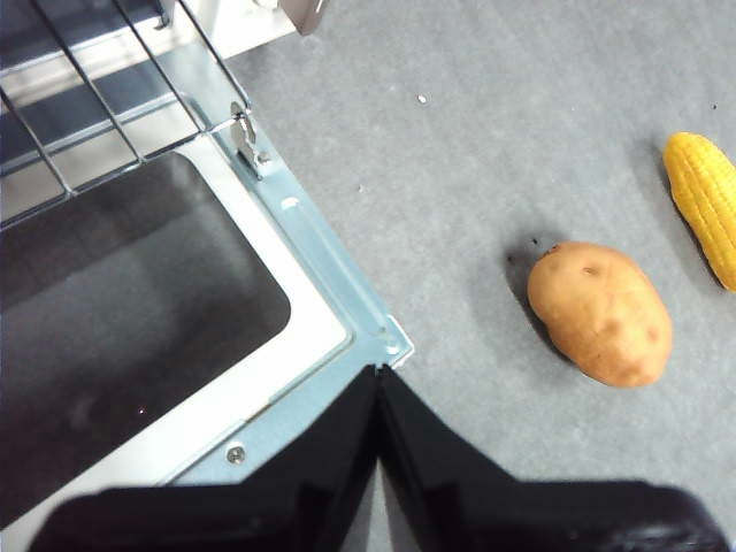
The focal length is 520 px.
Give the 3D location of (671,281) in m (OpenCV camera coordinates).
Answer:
(0.215, 0.003, 0.384)

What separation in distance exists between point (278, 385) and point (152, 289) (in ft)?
0.27

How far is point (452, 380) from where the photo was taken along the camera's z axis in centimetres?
29.8

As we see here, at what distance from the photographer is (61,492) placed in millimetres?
179

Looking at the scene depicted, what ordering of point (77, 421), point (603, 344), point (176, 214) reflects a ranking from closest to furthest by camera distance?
point (77, 421)
point (176, 214)
point (603, 344)

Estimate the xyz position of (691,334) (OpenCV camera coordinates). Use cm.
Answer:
(23.0, 4.2, 38.3)

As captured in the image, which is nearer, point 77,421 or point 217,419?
point 217,419

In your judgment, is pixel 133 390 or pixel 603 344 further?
pixel 603 344

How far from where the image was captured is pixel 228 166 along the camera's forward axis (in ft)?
0.74

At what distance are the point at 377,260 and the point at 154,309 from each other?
0.12 metres

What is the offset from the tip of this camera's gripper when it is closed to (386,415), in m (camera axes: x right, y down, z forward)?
(0.001, -0.002, -0.020)

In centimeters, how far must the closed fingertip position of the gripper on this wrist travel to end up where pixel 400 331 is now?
11.3

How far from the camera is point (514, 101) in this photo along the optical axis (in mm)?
355

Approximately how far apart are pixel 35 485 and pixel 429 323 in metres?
0.20

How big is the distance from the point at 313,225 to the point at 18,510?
0.17m

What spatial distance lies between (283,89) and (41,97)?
0.403 feet

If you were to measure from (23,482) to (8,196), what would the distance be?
0.12 metres

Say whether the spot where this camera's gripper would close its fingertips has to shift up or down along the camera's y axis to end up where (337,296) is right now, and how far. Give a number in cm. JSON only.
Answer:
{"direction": "up", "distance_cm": 2.1}

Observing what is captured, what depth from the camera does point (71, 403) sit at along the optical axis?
223mm

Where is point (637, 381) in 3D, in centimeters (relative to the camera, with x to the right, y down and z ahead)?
(14.7, 5.9, 29.5)

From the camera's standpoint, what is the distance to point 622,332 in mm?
283

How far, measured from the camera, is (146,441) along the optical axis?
7.52 inches

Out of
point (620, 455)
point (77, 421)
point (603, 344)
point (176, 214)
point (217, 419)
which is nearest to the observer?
point (217, 419)

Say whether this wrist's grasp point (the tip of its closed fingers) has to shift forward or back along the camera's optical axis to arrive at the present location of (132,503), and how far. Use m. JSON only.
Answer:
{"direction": "back", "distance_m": 0.068}

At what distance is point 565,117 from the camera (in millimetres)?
372

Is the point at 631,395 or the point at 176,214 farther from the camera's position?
the point at 631,395

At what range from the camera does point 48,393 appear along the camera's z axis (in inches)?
8.66
